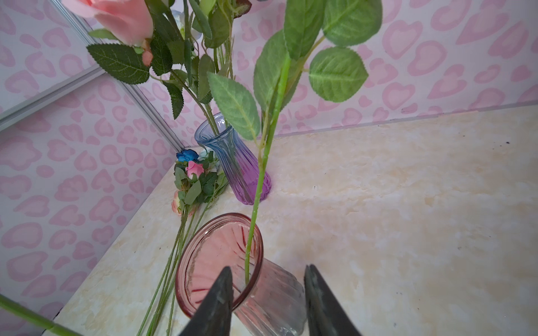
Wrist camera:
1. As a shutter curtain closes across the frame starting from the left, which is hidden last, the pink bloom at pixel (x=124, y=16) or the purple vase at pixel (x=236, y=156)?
the purple vase
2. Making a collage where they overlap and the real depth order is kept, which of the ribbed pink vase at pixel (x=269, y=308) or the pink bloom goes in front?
the pink bloom
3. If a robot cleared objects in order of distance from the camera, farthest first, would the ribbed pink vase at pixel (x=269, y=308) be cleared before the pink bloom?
yes
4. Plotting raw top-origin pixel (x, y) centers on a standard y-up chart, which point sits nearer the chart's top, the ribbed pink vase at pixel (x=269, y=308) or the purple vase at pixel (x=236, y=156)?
the ribbed pink vase
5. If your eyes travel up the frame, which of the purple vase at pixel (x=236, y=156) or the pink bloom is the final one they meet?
the pink bloom
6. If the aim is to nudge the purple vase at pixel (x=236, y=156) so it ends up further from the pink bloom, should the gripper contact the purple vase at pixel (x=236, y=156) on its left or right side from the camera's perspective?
left
